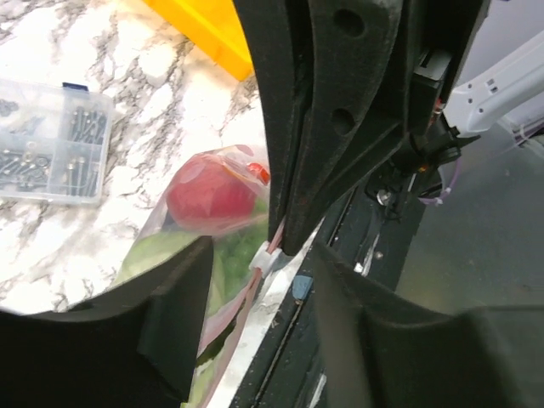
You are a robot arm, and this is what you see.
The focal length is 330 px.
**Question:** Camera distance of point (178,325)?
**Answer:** 96 mm from the camera.

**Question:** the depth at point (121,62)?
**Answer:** Estimated at 461 mm.

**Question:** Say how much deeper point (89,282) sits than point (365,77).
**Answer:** Approximately 282 mm.

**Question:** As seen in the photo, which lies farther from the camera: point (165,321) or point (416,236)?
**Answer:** My answer is point (416,236).

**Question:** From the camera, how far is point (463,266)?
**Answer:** Around 568 mm.

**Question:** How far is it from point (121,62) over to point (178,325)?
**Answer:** Around 474 mm, point to point.

